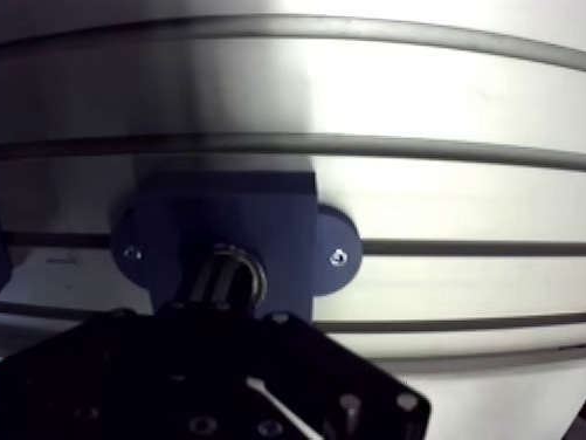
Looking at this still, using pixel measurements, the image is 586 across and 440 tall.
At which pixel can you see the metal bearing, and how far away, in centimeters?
(246, 272), 17.4 centimeters

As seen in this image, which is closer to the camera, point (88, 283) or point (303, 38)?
point (303, 38)

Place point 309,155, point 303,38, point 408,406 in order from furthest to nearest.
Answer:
point 309,155 → point 303,38 → point 408,406

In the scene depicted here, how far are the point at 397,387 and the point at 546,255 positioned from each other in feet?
0.534

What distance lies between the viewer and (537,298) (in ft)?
0.740

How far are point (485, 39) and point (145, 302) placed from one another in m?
0.211

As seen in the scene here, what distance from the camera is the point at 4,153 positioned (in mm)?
194

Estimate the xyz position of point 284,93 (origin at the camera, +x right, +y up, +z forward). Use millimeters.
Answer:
(-3, 52, 178)

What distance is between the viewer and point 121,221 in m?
0.198

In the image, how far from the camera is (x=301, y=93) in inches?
7.00

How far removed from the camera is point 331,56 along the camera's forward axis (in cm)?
17.1

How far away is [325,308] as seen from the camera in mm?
227

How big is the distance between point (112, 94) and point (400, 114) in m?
0.123

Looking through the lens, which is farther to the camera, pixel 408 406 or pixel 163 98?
pixel 163 98

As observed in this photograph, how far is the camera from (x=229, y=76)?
0.175 meters

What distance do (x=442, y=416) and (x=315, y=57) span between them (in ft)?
0.732

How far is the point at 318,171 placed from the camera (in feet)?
0.637

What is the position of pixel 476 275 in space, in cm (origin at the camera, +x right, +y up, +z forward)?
(9.5, -2.8, 21.8)
